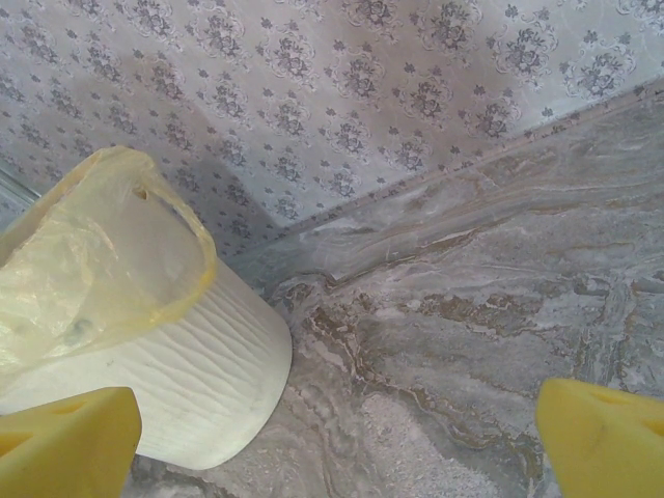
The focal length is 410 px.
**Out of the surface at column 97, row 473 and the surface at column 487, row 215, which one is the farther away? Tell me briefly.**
The surface at column 487, row 215, by depth.

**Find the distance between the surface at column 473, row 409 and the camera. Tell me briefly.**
Looks like 332 millimetres.

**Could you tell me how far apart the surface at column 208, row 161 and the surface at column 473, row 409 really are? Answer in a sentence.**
They're about 516 millimetres apart.

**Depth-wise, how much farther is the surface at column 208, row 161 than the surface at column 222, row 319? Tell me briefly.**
by 224 millimetres

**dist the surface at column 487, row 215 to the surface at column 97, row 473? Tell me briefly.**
Roughly 445 millimetres in a straight line.

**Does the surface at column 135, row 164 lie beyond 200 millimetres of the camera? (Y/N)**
Y

